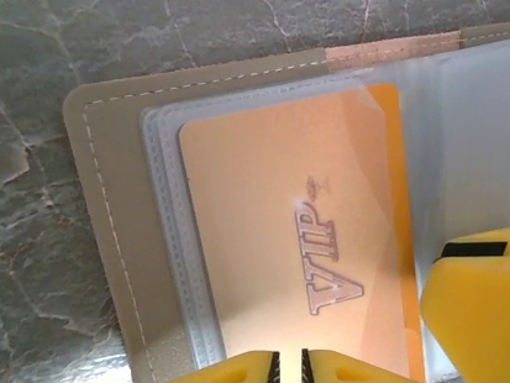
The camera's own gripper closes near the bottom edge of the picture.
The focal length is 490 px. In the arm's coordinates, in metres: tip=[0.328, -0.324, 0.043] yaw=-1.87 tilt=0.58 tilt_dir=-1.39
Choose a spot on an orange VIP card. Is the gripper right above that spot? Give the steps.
Orange VIP card: at (290, 242)
Spot straight below the gripper: (238, 323)
Error right in the picture ≈ 0.014 m
Error up in the picture ≈ 0.018 m
Picture right, in the arm's axes = (cos(yaw), sin(yaw)) = (cos(-1.87), sin(-1.87)) = (-0.295, -0.956)
Picture up, in the arm's axes = (-sin(yaw), cos(yaw)) = (0.956, -0.295)
Move = error right · picture right + error up · picture up = 0.014 · (-0.295, -0.956) + 0.018 · (0.956, -0.295) = (0.013, -0.019) m
New position = tip + move = (0.328, -0.324) + (0.013, -0.019) = (0.341, -0.343) m
Length of the move = √(0.013² + (-0.019)²) = 0.023 m
Lined up (within 0.02 m)? 0.023 ≥ 0.02, so no
